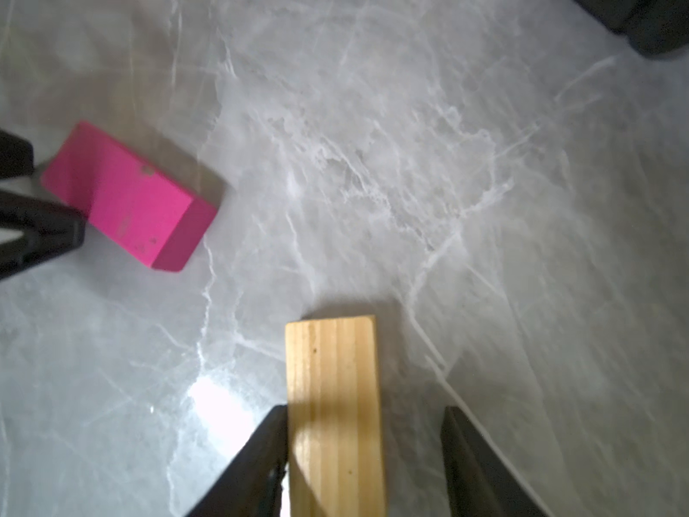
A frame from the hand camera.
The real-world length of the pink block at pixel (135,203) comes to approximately 6.1 cm.
